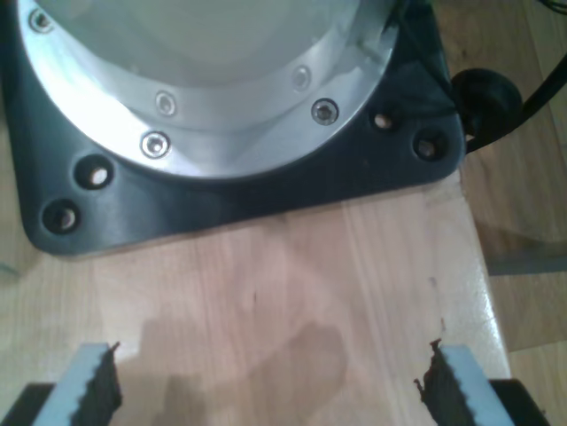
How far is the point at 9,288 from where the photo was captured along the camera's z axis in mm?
176

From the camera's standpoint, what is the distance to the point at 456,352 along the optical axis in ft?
0.430

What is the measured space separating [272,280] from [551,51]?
0.917 m

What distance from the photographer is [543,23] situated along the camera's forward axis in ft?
3.023

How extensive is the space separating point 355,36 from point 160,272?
9.7 centimetres

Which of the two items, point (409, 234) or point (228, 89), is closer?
point (228, 89)

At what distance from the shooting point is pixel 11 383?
0.565 feet

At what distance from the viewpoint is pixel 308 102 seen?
170 mm

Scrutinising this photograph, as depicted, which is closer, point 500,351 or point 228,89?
point 228,89

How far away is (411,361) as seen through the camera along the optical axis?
177mm

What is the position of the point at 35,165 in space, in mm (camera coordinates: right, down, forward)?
(-81, -17, 177)

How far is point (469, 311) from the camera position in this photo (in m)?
0.180

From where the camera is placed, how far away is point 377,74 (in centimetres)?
17.2

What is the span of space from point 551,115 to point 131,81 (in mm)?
879

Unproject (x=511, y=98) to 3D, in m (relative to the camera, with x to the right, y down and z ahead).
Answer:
(0.074, -0.039, 0.177)

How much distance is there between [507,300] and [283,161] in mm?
716

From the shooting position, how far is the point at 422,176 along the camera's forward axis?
0.179 metres

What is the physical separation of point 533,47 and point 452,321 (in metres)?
0.882

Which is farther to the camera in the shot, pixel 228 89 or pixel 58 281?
pixel 58 281

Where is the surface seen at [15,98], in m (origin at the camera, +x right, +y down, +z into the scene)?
(-0.089, -0.039, 0.180)
